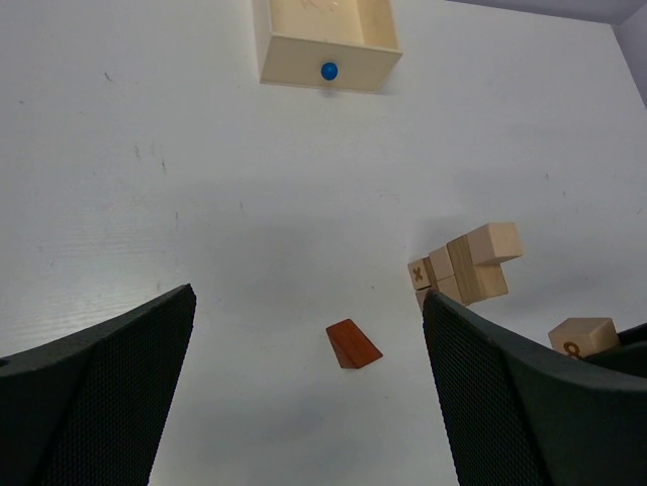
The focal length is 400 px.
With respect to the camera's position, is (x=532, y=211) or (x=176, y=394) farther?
(x=532, y=211)

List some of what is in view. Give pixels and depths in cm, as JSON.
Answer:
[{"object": "tower", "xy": [467, 265], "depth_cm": 35.8}]

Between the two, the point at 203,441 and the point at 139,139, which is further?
the point at 139,139

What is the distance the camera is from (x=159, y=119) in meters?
0.41

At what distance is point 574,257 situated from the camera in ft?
1.75

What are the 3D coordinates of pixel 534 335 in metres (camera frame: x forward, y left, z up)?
(0.479, -0.259, -0.110)

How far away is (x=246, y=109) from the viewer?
440mm

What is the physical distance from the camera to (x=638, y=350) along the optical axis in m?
0.23

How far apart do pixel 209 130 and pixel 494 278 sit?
0.32m

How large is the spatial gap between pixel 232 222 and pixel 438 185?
26.0 centimetres

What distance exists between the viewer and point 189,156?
0.41 meters

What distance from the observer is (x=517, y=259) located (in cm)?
50.2

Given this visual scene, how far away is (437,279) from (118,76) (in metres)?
0.39

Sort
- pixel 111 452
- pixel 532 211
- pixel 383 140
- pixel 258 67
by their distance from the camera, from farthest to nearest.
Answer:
1. pixel 532 211
2. pixel 383 140
3. pixel 258 67
4. pixel 111 452

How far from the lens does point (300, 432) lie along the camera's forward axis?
0.37 metres

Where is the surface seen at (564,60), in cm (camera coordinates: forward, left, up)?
(65.0, -40.3, 30.7)

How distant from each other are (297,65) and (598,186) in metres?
0.48

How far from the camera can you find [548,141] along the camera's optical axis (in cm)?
58.2
